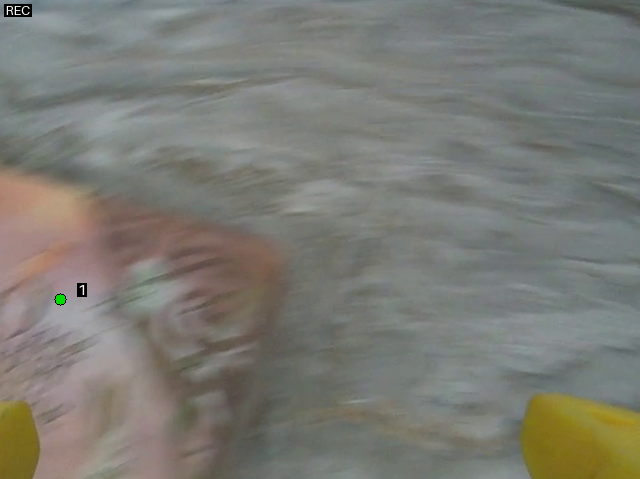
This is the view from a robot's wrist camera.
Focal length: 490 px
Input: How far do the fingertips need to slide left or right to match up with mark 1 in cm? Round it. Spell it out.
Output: Left ten centimetres.
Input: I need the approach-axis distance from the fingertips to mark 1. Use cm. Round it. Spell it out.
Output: Twelve centimetres.
